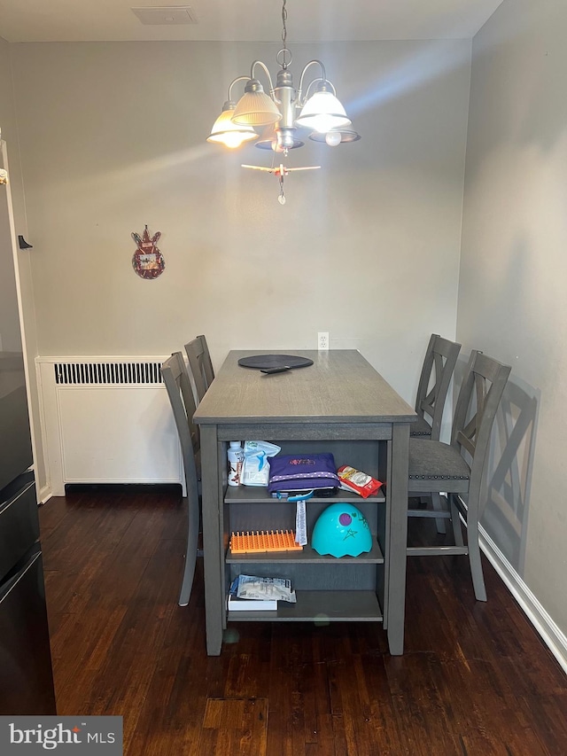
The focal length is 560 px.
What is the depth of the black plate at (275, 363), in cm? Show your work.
Edge pixels: (237, 363), (312, 360)
Real size ≈ 37.5 cm
Size in pixels = √((312 − 237)² + (363 − 360)²) = 75 px
Distance = focal length × real size / size in pixels = 560 × 37.5 / 75 = 280.0 cm
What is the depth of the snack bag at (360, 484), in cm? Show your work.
Edge pixels: (337, 470), (380, 488)
Real size ≈ 15.5 cm
Size in pixels = √((380 − 337)² + (488 − 470)²) = 47 px
Distance = focal length × real size / size in pixels = 560 × 15.5 / 47 = 184.7 cm
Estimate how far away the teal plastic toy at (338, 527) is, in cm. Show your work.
Edge pixels: (311, 537), (372, 537)
Real size ≈ 20.7 cm
Size in pixels = 372 − 311 = 61 px
Distance = focal length × real size / size in pixels = 560 × 20.7 / 61 = 190.0 cm
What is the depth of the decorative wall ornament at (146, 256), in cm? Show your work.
Edge pixels: (147, 225), (147, 280)
Real size ≈ 30.8 cm
Size in pixels = 280 − 225 = 55 px
Distance = focal length × real size / size in pixels = 560 × 30.8 / 55 = 313.6 cm
